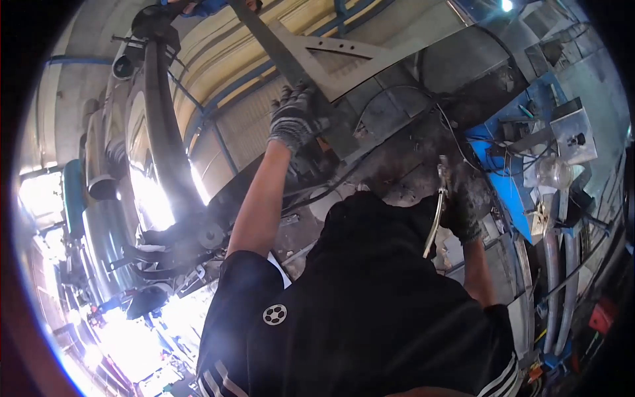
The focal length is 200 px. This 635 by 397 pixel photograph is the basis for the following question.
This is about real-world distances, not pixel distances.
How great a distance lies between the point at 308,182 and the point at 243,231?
115.0cm

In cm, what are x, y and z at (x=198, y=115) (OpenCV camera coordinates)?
(-86.6, -50.7, 105.5)

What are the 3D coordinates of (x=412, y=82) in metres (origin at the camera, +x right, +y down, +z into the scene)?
(0.542, -0.729, 1.108)

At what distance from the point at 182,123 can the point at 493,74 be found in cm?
208.3

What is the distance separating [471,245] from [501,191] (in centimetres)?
82.3

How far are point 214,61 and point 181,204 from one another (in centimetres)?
222.1

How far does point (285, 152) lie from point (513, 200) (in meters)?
1.161

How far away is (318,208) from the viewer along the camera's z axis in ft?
5.013

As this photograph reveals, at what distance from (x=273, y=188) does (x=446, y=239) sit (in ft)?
4.381

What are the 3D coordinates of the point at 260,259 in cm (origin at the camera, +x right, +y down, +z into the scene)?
(-11.5, 10.9, 30.6)

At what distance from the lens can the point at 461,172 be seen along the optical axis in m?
1.184

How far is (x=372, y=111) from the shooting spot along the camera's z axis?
125.6 cm

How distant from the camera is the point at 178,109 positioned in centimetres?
90.9

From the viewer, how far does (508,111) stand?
60.2 centimetres

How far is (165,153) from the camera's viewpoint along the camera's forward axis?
0.573 meters

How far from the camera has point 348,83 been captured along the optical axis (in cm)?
44.9

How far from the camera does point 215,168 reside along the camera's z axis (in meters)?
1.237

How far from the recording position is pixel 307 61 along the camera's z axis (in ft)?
1.497
